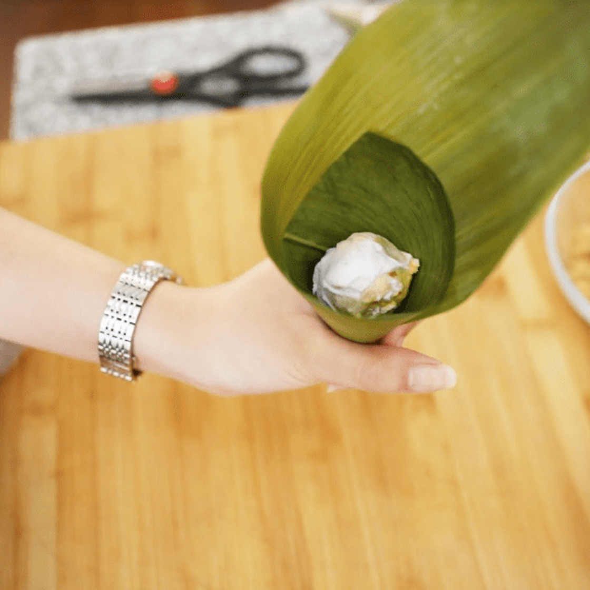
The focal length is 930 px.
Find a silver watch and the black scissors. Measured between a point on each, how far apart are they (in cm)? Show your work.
Silver watch: pixel (127, 317), depth ≈ 50.6 cm
Black scissors: pixel (209, 81), depth ≈ 70.4 cm
Gap across the image ≈ 17.5 cm
Depth gap = 70.4 - 50.6 = 19.8 cm
Distance = √(gap across the image² + depth gap²) = √(17.5² + 19.8²) = 26.4 cm
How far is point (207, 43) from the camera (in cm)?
73.3
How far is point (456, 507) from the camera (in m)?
0.50
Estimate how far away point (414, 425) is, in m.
0.52
